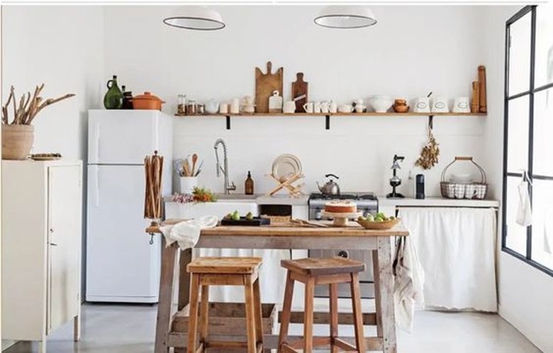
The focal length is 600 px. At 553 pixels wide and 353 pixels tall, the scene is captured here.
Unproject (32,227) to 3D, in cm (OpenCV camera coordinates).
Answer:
(-152, 32, 373)

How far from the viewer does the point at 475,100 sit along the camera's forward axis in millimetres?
5746

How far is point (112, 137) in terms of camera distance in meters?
5.37

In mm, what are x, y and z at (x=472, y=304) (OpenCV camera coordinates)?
(1724, 1125, 5281)

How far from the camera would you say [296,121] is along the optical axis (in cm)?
600

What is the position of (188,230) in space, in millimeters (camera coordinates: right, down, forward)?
(-512, 314, 3480)

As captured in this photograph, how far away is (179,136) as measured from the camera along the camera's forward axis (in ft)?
19.9

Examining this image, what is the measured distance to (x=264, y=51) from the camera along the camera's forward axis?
5.98 meters

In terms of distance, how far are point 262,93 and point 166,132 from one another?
1.04 m

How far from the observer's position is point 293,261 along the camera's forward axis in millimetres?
3432

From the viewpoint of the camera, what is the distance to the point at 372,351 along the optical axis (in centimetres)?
376

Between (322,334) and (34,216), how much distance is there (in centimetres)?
224

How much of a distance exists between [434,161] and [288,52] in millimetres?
1794

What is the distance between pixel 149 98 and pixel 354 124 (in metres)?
2.00

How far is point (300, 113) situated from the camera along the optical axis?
19.1 feet

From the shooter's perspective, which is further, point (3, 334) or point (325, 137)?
point (325, 137)

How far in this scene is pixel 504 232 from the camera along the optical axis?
5141 mm

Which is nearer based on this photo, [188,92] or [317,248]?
[317,248]

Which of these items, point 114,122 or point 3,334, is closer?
point 3,334

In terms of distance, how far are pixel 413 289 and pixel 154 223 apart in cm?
163

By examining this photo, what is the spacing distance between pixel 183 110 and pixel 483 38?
9.81 feet
